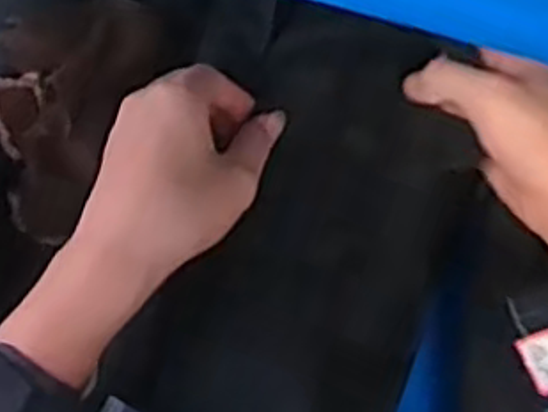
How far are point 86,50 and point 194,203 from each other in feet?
0.44

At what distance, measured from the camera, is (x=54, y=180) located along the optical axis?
0.52 m

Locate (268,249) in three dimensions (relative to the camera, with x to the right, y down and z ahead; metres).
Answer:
(-0.003, 0.022, 0.511)

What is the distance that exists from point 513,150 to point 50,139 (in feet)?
0.75

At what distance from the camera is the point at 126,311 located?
1.439ft

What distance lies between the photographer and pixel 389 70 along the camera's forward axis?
1.718 ft

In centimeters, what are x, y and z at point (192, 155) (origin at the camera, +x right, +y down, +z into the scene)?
(-3.6, -2.2, 45.3)

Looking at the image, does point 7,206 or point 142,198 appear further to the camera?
point 7,206

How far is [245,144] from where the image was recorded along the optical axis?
502 millimetres

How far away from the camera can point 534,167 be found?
19.26 inches

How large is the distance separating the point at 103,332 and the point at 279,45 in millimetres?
182

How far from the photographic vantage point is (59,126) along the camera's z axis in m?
0.52

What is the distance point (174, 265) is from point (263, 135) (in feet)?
0.32

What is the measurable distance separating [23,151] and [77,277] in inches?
4.25

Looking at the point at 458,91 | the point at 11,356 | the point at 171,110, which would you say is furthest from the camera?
the point at 458,91

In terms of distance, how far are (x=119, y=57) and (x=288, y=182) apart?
11.1cm

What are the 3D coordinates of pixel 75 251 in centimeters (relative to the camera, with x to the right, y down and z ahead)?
(-8.7, 2.0, 44.9)

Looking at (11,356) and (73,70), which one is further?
(73,70)

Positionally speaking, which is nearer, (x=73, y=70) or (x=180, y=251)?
(x=180, y=251)

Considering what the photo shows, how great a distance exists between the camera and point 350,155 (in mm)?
517

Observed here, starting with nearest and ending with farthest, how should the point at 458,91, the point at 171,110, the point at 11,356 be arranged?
the point at 11,356 → the point at 171,110 → the point at 458,91

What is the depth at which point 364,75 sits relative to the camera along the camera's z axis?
519 millimetres

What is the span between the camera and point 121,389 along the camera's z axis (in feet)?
1.62
